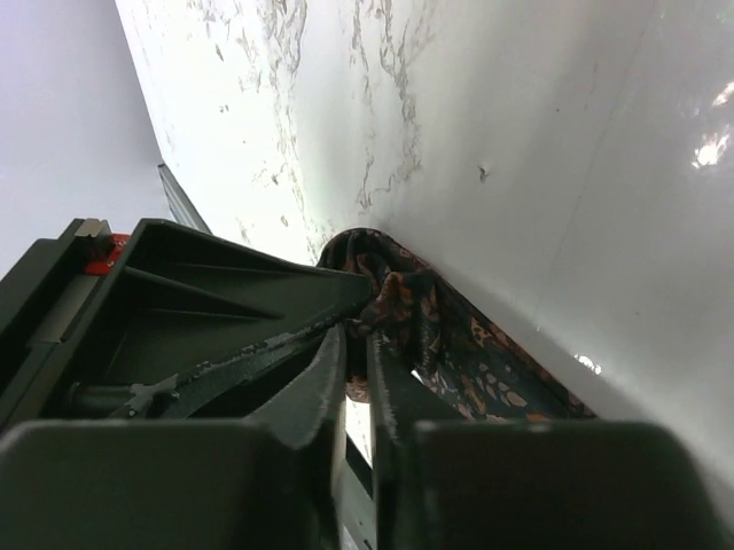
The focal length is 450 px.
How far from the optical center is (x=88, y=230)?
13.8 centimetres

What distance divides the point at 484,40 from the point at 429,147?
0.035 metres

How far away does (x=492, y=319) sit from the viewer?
0.134m

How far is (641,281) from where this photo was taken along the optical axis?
90 millimetres

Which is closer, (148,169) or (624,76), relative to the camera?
(624,76)

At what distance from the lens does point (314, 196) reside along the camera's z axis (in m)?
0.215

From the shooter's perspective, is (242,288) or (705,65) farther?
(242,288)

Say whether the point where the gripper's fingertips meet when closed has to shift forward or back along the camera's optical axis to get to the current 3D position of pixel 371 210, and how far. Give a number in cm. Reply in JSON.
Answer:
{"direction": "forward", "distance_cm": 2.5}

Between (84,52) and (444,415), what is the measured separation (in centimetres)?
65.9

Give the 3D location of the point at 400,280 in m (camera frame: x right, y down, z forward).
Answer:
(0.012, 0.001, 0.150)

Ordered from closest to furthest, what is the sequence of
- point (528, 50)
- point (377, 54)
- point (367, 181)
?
point (528, 50)
point (377, 54)
point (367, 181)

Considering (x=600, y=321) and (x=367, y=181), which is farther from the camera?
(x=367, y=181)

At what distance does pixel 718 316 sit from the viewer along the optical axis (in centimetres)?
8.0

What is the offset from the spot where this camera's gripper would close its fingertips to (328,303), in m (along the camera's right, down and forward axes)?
(-0.010, -0.012, 0.001)

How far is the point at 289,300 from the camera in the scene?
0.149 meters

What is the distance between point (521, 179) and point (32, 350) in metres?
0.125

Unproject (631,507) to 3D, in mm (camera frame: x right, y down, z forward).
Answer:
(18, 16, 30)

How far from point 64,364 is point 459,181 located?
0.110 m

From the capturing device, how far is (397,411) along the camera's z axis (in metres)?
0.079

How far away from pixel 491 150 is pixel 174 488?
0.338ft

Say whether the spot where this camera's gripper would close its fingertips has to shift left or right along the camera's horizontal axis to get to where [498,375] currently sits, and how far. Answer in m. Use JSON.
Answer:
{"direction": "right", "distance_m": 0.042}

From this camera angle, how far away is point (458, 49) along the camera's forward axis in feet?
0.357

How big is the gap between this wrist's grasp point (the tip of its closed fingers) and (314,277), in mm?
26

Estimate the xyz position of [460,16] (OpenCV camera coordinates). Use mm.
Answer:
(23, -61, 105)

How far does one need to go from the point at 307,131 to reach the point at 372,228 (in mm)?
55

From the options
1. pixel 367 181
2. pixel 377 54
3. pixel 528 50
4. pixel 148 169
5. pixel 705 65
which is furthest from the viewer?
pixel 148 169

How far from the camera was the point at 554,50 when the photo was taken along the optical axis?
0.290 ft
